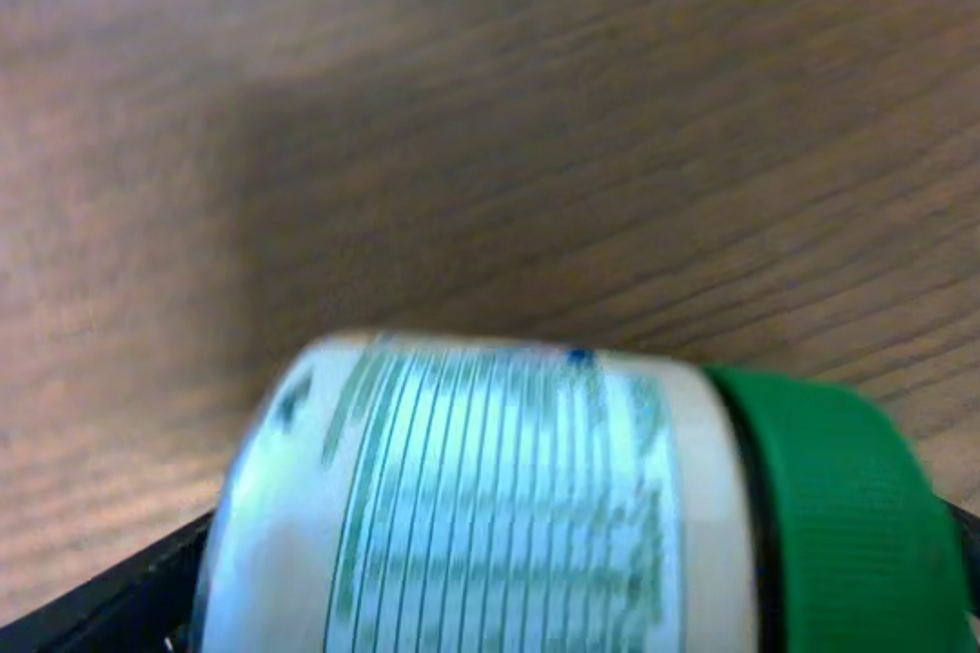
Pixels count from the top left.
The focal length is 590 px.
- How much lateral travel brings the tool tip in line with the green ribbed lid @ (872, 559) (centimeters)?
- 3.7 cm to the right.
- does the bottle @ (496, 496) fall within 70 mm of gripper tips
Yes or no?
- Yes.
